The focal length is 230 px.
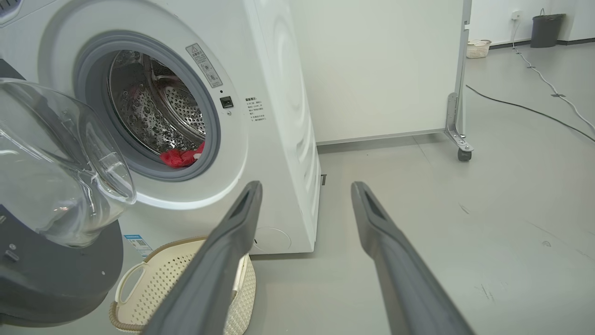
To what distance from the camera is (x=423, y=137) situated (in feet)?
3.565

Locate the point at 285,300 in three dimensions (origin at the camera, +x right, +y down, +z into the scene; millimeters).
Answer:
(-25, 288, 557)

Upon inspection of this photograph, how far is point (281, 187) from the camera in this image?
0.524 m

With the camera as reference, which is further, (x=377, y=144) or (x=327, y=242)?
(x=377, y=144)

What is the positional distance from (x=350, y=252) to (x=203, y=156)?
45.9 centimetres

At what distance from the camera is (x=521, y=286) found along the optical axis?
0.451 metres

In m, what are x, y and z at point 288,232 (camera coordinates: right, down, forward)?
(-0.020, 0.129, 0.604)

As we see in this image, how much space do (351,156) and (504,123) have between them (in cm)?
72.2

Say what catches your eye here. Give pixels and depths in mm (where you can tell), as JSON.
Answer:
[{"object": "white wheeled panel", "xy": [381, 70], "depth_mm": 875}, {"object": "cable", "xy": [525, 108]}]

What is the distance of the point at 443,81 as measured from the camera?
0.863 meters

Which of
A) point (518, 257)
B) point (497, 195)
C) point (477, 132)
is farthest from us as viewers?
point (477, 132)

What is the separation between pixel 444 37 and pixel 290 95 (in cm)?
65.4

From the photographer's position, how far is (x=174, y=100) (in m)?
0.712

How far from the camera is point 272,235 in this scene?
2.017ft

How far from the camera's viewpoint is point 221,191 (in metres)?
0.566

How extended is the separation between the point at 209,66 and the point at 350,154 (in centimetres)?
82.3

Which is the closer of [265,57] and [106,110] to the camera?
[265,57]

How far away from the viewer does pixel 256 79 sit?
0.402m
